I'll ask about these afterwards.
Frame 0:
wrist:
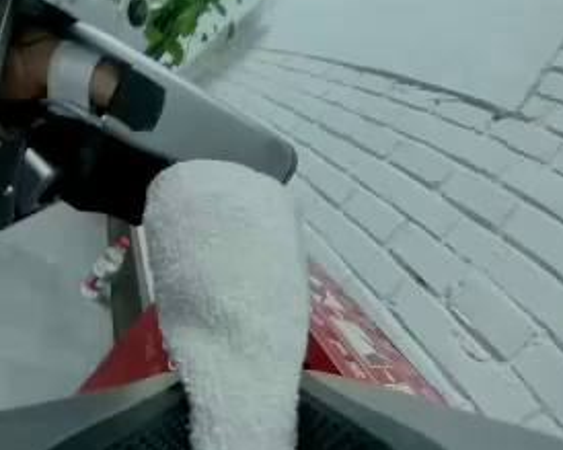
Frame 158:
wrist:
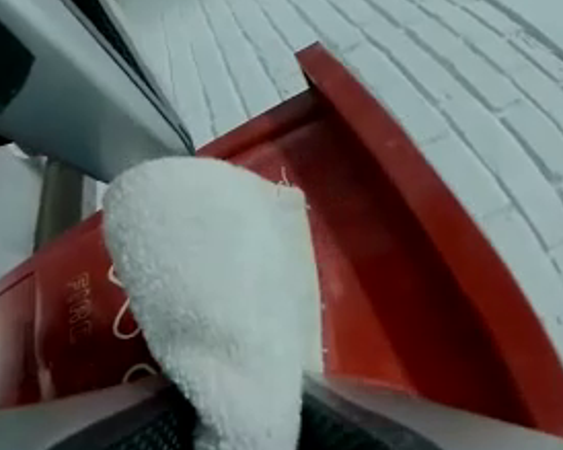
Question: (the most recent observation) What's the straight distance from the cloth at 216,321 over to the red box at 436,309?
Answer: Just about 80 mm.

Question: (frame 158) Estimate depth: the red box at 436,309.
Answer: I'd say 107 mm.

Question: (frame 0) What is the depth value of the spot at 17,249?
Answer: It's 747 mm away.

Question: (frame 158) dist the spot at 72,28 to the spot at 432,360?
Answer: Around 147 mm.

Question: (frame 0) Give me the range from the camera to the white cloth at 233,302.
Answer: It's roughly 83 mm from the lens.

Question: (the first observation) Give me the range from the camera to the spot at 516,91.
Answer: About 447 mm.

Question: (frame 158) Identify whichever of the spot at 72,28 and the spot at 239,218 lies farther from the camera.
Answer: The spot at 239,218 is further away.

